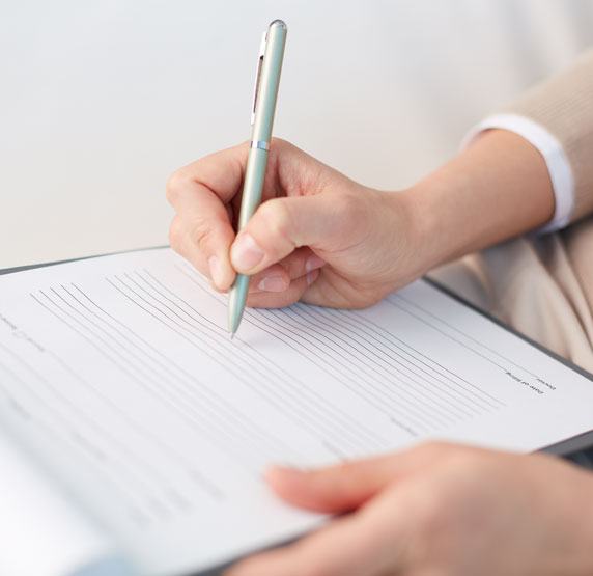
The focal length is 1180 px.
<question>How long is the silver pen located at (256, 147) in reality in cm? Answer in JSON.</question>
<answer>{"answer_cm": 13.1}</answer>
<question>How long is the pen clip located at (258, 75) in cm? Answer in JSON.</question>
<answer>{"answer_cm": 3.9}</answer>
